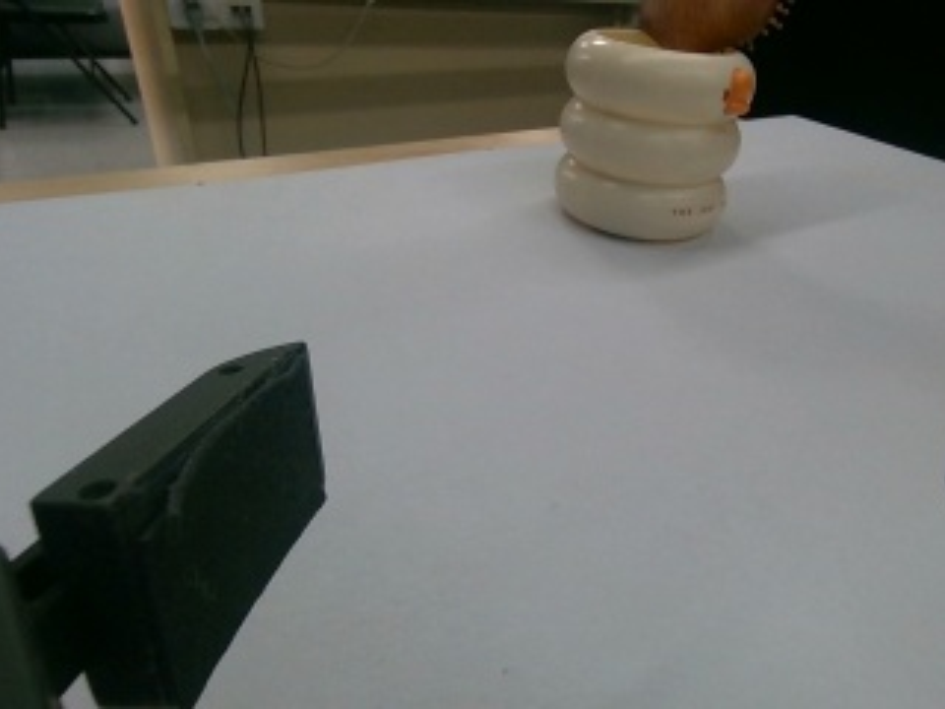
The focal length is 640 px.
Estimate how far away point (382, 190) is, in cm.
39.5
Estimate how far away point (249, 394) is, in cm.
7.6
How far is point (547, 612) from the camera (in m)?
0.161
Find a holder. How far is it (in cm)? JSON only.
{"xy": [651, 134], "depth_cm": 33.1}
